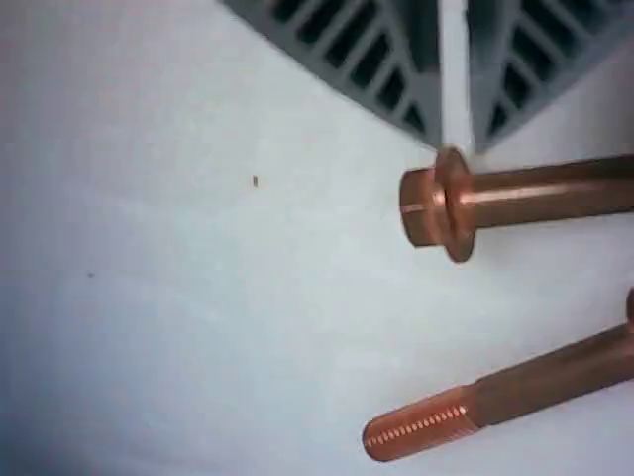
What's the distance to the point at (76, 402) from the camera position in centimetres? 17.1
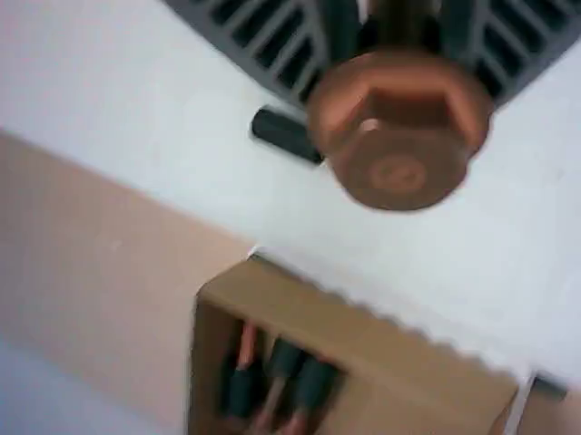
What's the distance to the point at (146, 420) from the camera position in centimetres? 29.0
